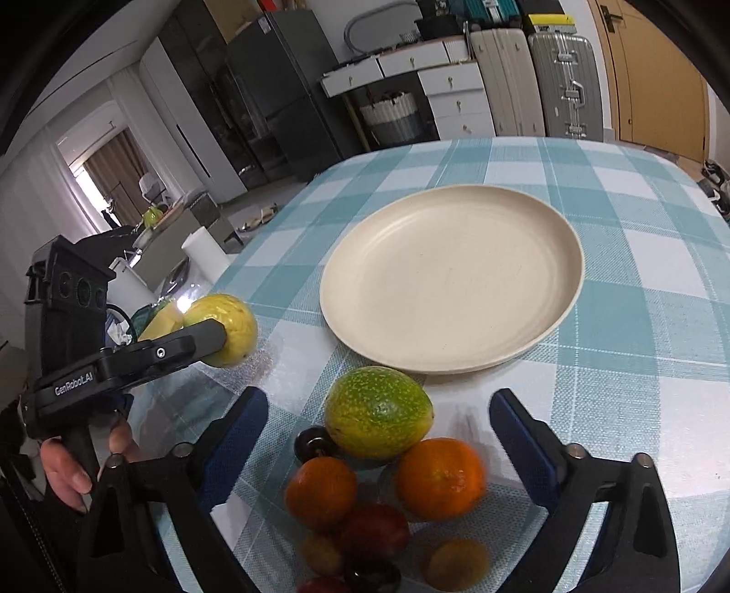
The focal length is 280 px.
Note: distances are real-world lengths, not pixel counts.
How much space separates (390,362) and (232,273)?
1.065 ft

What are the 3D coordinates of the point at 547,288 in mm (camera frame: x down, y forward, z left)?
(-20, 167, -116)

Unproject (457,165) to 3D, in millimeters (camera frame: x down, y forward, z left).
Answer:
(-213, 344, -112)

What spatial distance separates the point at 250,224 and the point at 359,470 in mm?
2053

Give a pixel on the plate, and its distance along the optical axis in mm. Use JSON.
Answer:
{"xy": [451, 278], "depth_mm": 206}

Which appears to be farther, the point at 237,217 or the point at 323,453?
the point at 237,217

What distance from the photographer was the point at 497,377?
5.88 inches

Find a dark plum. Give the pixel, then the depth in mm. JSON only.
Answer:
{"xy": [311, 444], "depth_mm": 141}

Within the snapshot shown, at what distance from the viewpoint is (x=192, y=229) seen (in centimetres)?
100.7

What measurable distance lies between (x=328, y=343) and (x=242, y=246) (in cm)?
176.0

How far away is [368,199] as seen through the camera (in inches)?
14.07

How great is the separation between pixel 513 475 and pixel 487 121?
5.619 feet

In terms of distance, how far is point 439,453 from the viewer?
10.9 cm

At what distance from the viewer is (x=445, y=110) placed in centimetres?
126.5

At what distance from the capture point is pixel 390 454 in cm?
11.8

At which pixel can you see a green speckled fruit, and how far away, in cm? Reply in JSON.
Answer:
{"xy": [378, 413], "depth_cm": 11.6}

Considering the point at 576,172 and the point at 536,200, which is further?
the point at 576,172

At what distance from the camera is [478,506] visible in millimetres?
108

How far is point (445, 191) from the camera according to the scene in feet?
0.82

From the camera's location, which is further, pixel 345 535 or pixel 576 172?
pixel 576 172
